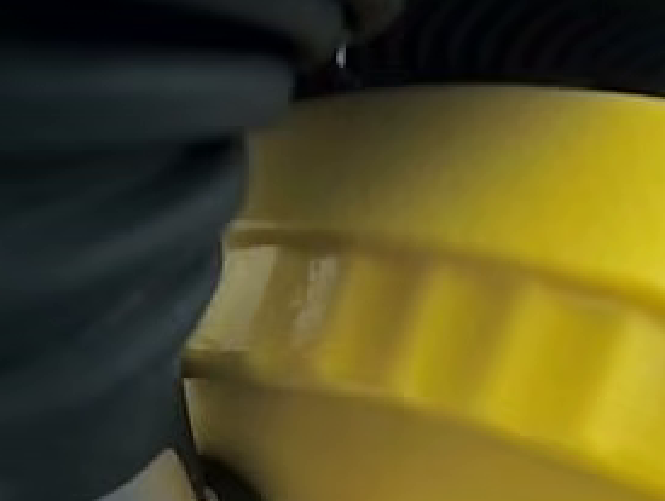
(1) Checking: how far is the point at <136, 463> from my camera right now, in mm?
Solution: 76 mm
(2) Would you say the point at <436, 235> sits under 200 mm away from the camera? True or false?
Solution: true
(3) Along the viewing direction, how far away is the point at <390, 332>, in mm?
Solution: 70 mm
